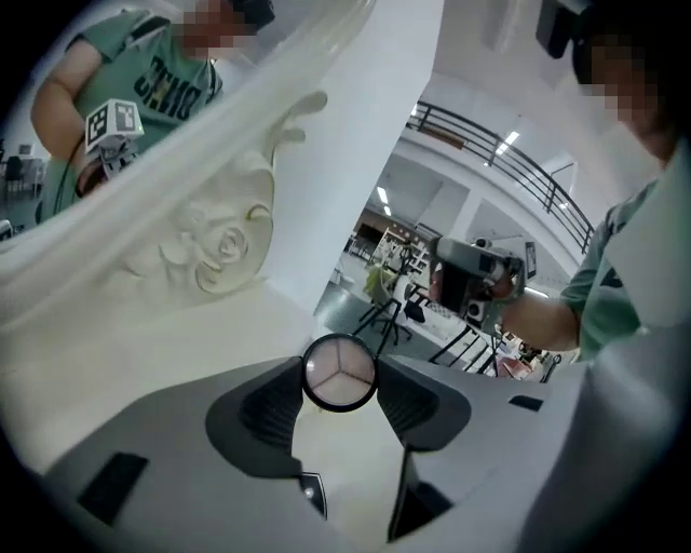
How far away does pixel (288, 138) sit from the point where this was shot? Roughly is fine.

0.16 meters.

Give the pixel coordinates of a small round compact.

(338, 372)

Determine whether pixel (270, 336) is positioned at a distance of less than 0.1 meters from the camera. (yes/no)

No.

